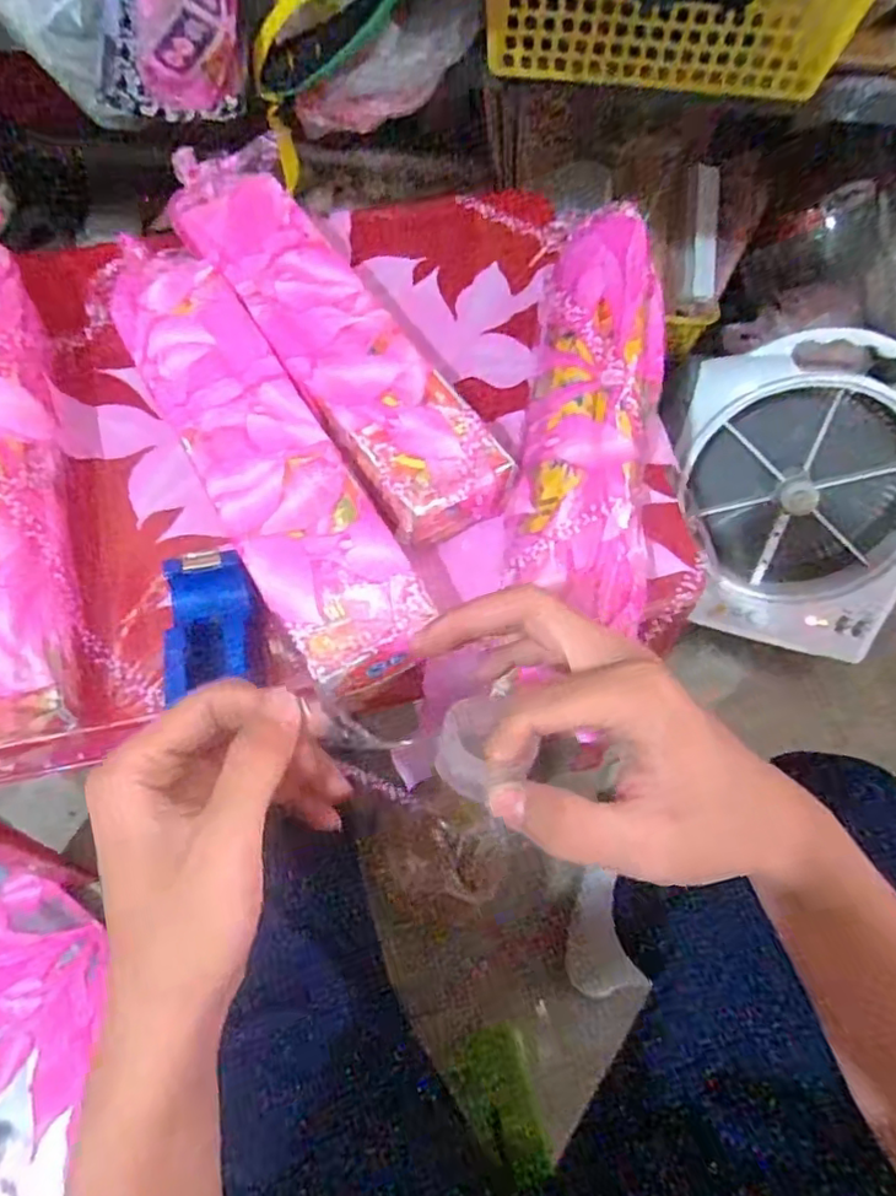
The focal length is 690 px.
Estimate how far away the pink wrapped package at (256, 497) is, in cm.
46.2
